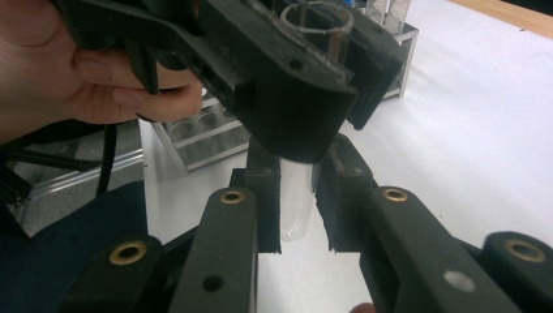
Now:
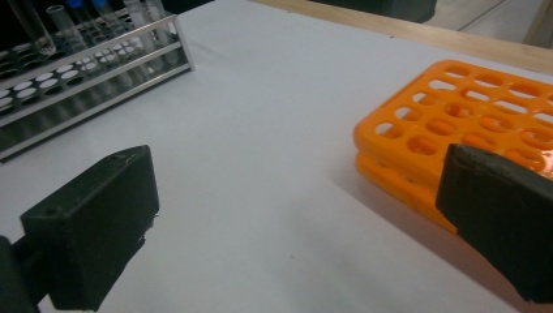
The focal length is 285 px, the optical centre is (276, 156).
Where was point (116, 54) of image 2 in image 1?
hidden
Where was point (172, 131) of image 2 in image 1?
hidden
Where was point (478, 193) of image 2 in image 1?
on the gripper
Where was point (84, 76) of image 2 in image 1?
hidden
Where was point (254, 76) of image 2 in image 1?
[498, 130]
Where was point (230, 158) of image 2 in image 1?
hidden
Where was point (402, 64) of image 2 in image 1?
out of view
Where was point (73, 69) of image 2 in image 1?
hidden
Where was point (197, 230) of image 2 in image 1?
out of view
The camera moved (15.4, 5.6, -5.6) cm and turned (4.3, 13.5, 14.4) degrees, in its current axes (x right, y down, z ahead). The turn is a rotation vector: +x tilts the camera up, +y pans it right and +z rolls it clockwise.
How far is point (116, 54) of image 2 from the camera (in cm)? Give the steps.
In image 1: hidden, so can't triangulate
Estimated depth ≈ 33.9 cm
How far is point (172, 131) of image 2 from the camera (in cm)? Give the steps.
In image 1: hidden, so can't triangulate
Estimated depth ≈ 29.6 cm
